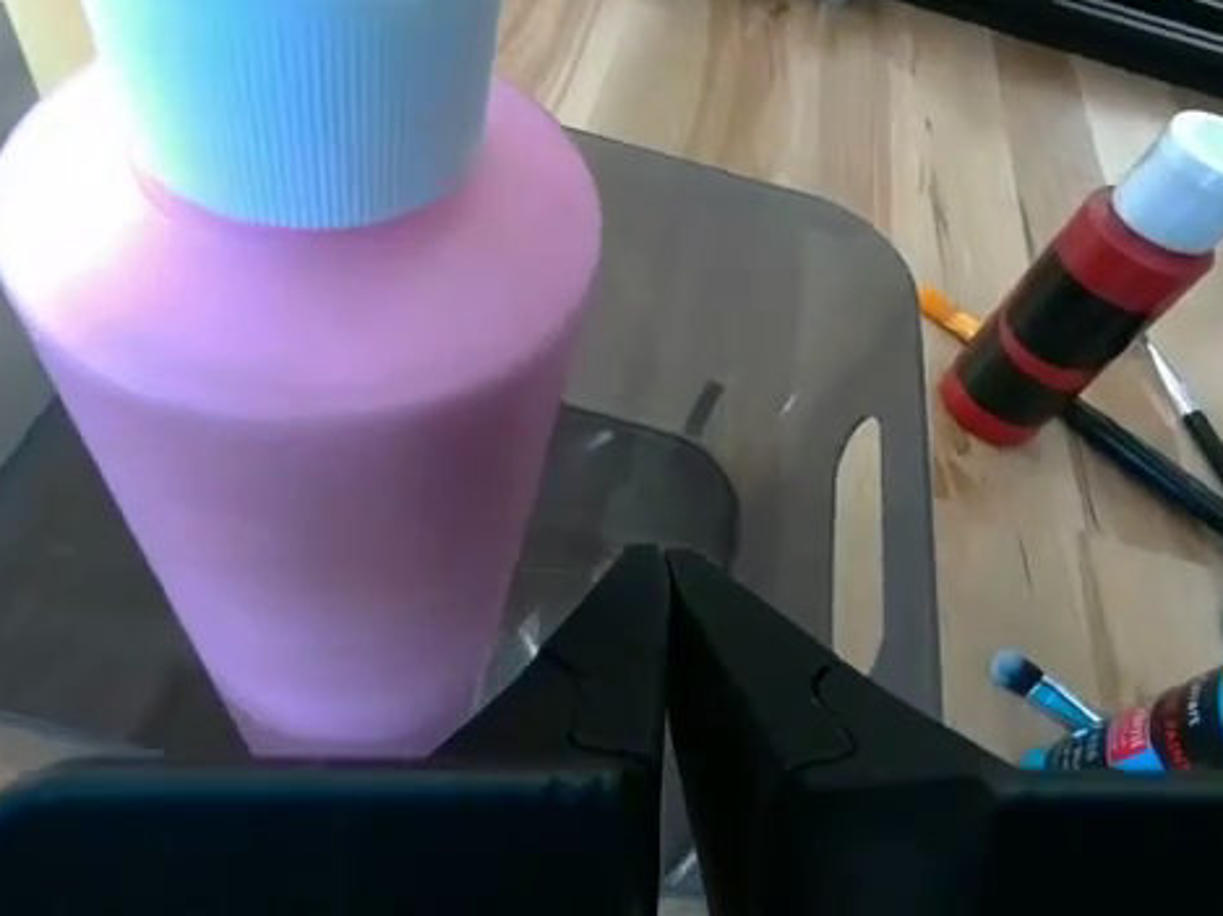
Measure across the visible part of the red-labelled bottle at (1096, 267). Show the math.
True size ≈ 3.2 cm
Opposite edges: (1062, 233), (1151, 322)
Size in the image = √((1151 − 1062)² + (322 − 233)²) = 126 px
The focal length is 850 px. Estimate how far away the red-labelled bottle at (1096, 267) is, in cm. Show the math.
Distance from the camera = focal length × true size / size in the image = 850 × 3.2 / 126 = 21.6 cm
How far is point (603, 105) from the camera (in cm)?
32.7
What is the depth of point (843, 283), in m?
0.185
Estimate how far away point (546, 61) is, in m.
0.337
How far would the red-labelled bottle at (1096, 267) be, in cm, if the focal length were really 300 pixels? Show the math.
Distance from the camera = focal length × true size / size in the image = 300 × 3.2 / 126 = 7.6 cm
